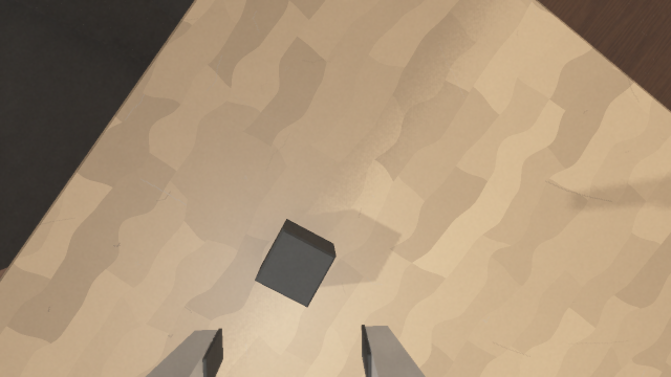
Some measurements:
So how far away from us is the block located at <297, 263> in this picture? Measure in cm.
24.1 centimeters
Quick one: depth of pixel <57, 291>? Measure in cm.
27.0 centimeters
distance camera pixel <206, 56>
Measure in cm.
26.0 centimeters
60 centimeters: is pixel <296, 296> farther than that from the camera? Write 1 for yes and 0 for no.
0
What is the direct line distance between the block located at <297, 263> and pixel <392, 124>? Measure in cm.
10.4 centimeters
